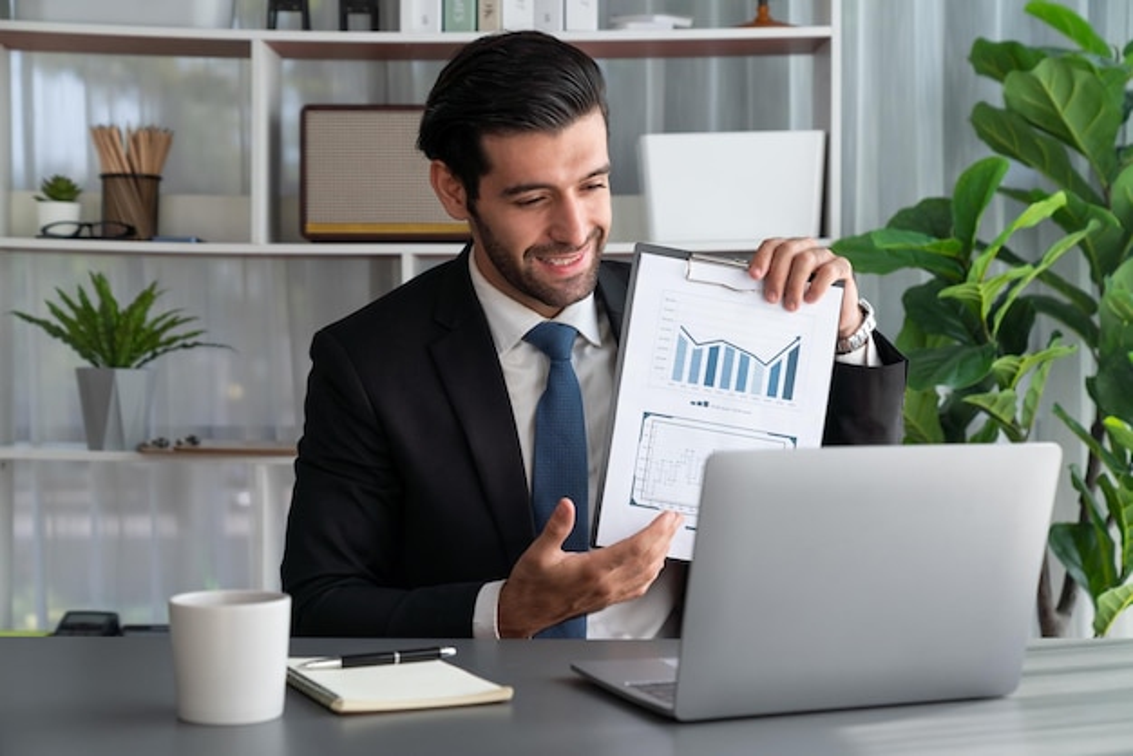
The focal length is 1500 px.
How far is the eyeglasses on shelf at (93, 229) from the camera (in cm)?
324.6
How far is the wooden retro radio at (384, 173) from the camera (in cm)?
313.7
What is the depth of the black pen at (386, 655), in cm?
122.7
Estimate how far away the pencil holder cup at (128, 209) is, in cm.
326.6
